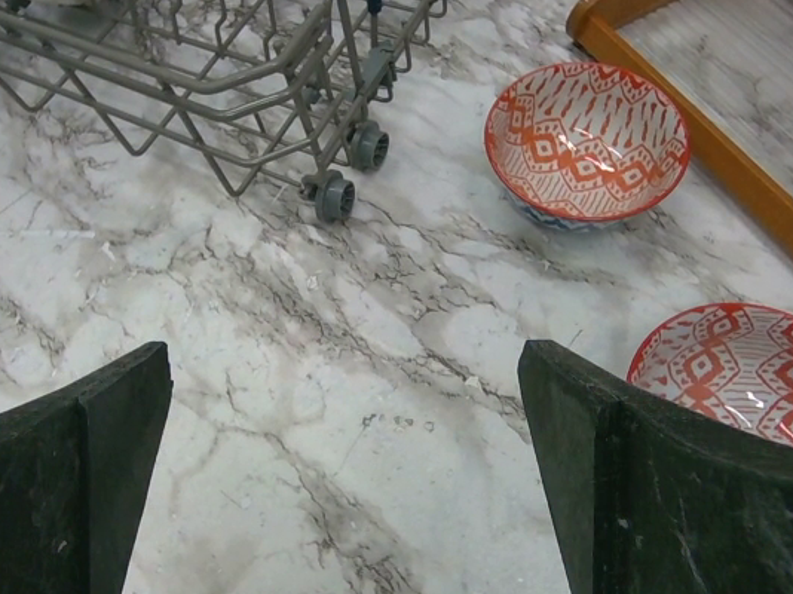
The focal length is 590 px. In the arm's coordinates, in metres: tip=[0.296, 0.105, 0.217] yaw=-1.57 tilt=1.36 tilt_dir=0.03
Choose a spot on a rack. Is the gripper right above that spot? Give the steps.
Rack: at (242, 42)
Going straight down, the gripper lands at: (397, 477)
Offset right in the picture ≈ -0.121 m
Offset up in the picture ≈ 0.358 m
Picture right, in the arm's axes = (cos(yaw), sin(yaw)) = (cos(-1.57), sin(-1.57)) = (0.001, -1.000)
Picture up, in the arm's axes = (-sin(yaw), cos(yaw)) = (1.000, 0.001)
Move = offset right × picture right + offset up × picture up = -0.121 × (0.001, -1.000) + 0.358 × (1.000, 0.001) = (0.358, 0.121) m
Goal = tip + move = (0.296, 0.105) + (0.358, 0.121) = (0.654, 0.226) m
Length of the move = √(0.358² + 0.121²) = 0.378 m
Lined up (within 0.02 m)? 0.378 ≥ 0.02, so no
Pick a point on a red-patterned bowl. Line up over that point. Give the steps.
Red-patterned bowl: at (747, 366)
Going straight down, the gripper lands at: (397, 477)
Offset right in the picture ≈ 0.192 m
Offset up in the picture ≈ 0.047 m
Picture right, in the arm's axes = (cos(yaw), sin(yaw)) = (cos(-1.57), sin(-1.57)) = (0.001, -1.000)
Picture up, in the arm's axes = (-sin(yaw), cos(yaw)) = (1.000, 0.001)
Move = offset right × picture right + offset up × picture up = 0.192 × (0.001, -1.000) + 0.047 × (1.000, 0.001) = (0.047, -0.192) m
Goal = tip + move = (0.296, 0.105) + (0.047, -0.192) = (0.343, -0.087) m
Length of the move = √(0.047² + (-0.192)²) = 0.198 m
Lined up before the move (within 0.02 m)? 0.198 ≥ 0.02, so no
